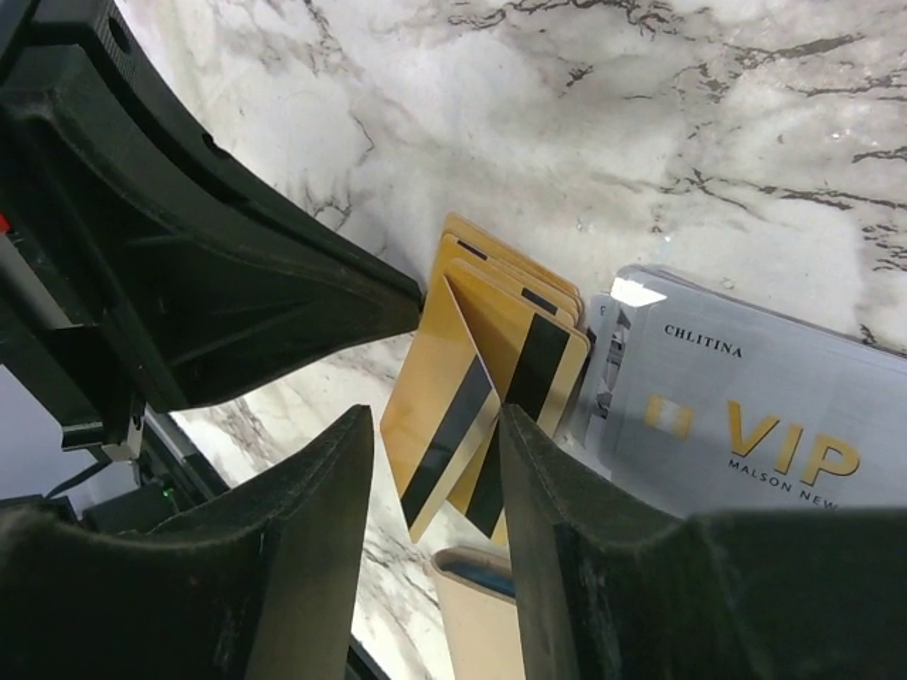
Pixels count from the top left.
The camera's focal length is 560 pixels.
Euclidean distance to the gold card @ (x=442, y=410) from fingertips ... 3.1 cm
